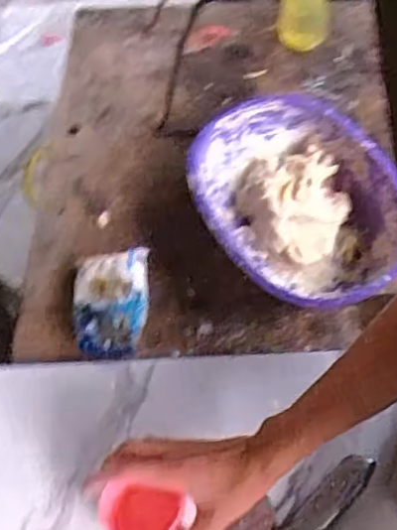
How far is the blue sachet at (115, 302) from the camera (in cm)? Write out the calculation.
Opposite edges: (110, 253), (110, 357)
True size ≈ 12.2 cm
Size in pixels = 357 − 253 = 104 px
Focal length ≈ 630 px
Depth = focal length × true size / size in pixels = 630 × 12.2 / 104 = 73.9 cm
